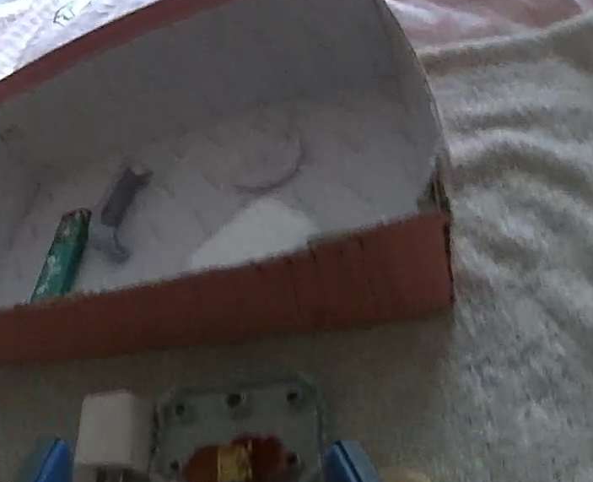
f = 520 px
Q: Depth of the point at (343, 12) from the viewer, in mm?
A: roughly 263 millimeters
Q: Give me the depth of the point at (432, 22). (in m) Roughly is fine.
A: roughly 0.33 meters
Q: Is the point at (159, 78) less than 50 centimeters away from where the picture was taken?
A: yes
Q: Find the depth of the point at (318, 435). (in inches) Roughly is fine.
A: roughly 7 inches
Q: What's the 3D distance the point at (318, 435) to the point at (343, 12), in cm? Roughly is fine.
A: roughly 21 centimeters
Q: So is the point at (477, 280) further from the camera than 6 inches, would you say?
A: yes
